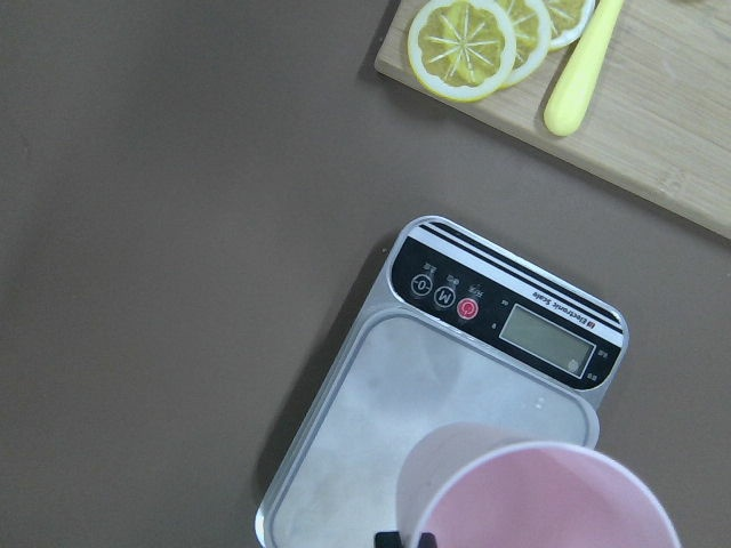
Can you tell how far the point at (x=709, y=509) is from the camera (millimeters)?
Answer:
I'd say 335 millimeters.
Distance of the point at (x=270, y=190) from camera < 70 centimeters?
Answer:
Yes
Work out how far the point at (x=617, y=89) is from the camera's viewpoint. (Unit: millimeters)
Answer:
304 millimeters.
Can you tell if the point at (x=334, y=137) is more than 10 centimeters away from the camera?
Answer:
Yes
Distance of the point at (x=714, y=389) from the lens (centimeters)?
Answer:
It's roughly 33.3 centimeters from the lens.
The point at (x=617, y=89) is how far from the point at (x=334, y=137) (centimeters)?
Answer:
I'd say 16.4 centimeters.
